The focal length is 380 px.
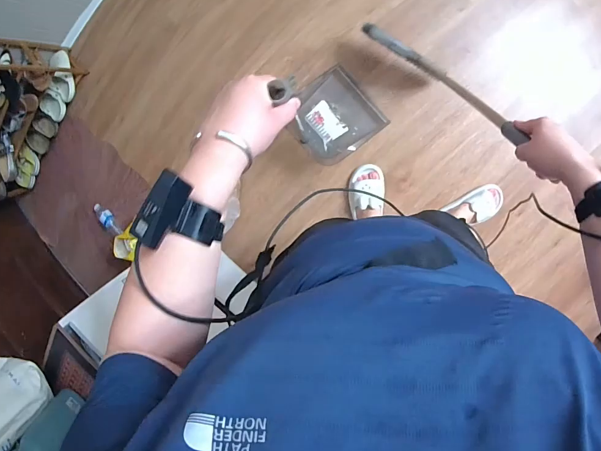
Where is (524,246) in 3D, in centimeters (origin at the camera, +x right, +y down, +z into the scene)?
(87.4, 7.6, 128.8)

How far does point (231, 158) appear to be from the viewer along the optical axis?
1.230 ft

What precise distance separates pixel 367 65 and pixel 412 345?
119.6cm

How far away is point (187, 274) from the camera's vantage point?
1.138 ft

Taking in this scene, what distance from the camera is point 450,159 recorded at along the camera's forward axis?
126.6 cm

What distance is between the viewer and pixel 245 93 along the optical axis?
0.382m

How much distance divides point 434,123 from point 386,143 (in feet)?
0.610

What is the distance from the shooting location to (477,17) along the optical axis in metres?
1.139

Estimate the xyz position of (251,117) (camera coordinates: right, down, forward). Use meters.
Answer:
(-0.055, -0.112, 0.382)

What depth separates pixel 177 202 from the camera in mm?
330

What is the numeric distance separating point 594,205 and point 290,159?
3.614 ft

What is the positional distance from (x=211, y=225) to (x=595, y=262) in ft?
1.374

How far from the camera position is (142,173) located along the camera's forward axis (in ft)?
4.881

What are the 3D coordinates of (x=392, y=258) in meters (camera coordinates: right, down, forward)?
(0.083, 0.030, 0.331)

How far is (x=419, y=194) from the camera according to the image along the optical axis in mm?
1323

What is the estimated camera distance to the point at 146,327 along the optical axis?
1.044 ft
